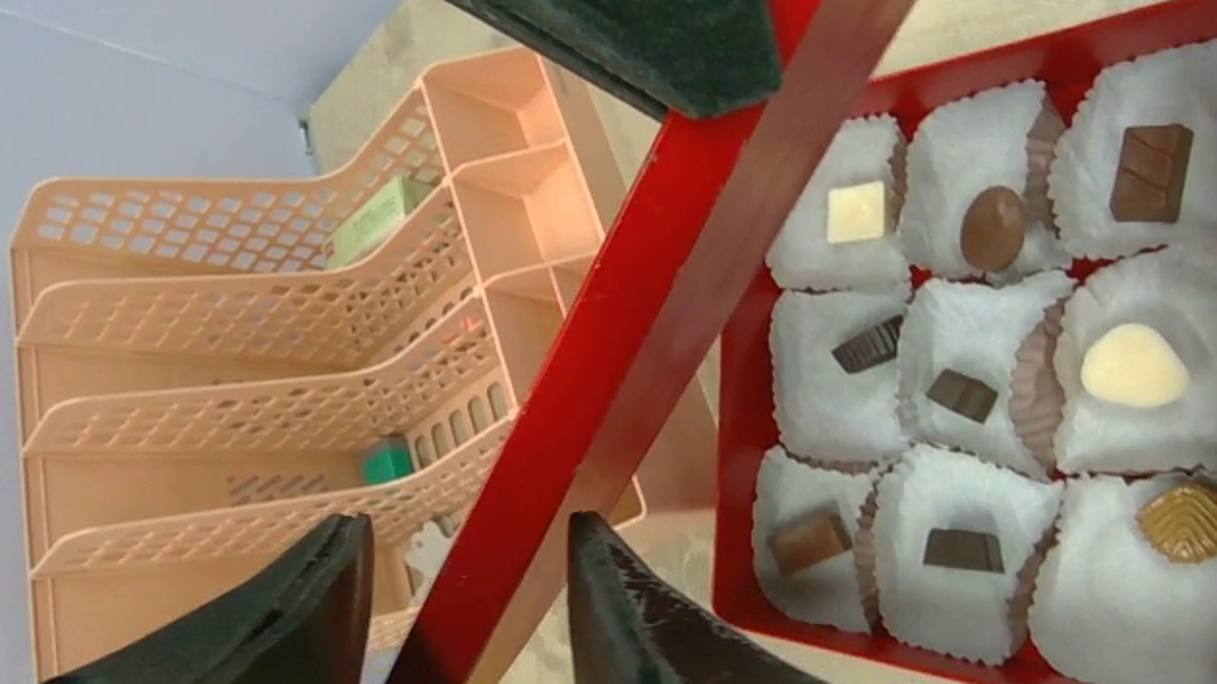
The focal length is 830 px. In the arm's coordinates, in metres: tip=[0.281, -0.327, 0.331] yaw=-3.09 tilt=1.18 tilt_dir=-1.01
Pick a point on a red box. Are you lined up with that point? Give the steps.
Red box: at (1059, 58)
Where the gripper would land, going straight down: (1033, 512)
Gap right in the picture ≈ 0.027 m
Gap up in the picture ≈ 0.178 m
Picture right, in the arm's axes = (cos(yaw), sin(yaw)) = (cos(-3.09), sin(-3.09)) = (-0.999, -0.052)
Picture up, in the arm's axes = (-sin(yaw), cos(yaw)) = (0.052, -0.999)
Move = gap right * picture right + gap up * picture up = 0.027 * (-0.999, -0.052) + 0.178 * (0.052, -0.999) = (-0.018, -0.179) m
Target = tip + move = (0.281, -0.327) + (-0.018, -0.179) = (0.263, -0.506) m
Length of the move = sqrt((-0.018)^2 + (-0.179)^2) = 0.180 m
Lined up (within 0.02 m)? 0.180 >= 0.02, so no
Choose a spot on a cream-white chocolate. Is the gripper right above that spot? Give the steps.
Cream-white chocolate: at (1132, 373)
Where the gripper would land, going straight down: (1033, 512)
Gap right in the picture ≈ 0.038 m
Gap up in the picture ≈ 0.054 m
Picture right, in the arm's axes = (cos(yaw), sin(yaw)) = (cos(-3.09), sin(-3.09)) = (-0.999, -0.052)
Picture up, in the arm's axes = (-sin(yaw), cos(yaw)) = (0.052, -0.999)
Move = gap right * picture right + gap up * picture up = 0.038 * (-0.999, -0.052) + 0.054 * (0.052, -0.999) = (-0.035, -0.056) m
Target = tip + move = (0.281, -0.327) + (-0.035, -0.056) = (0.246, -0.383) m
Length of the move = sqrt((-0.035)^2 + (-0.056)^2) = 0.066 m
Lined up (within 0.02 m)? 0.066 >= 0.02, so no
